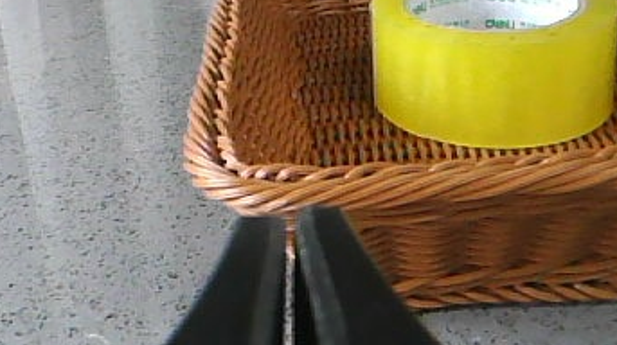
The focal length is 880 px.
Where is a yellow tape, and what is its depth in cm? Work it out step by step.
Location: (495, 58)
Endpoints: (375, 57), (614, 57)
Size in the image = 614 - 375 = 239 px
Physical size ~ 10.5 cm
Depth = focal length * physical size / size in the image = 880 * 10.5 / 239 = 38.7 cm
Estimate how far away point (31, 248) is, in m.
0.357
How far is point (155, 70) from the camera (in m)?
0.524
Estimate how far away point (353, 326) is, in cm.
8.1
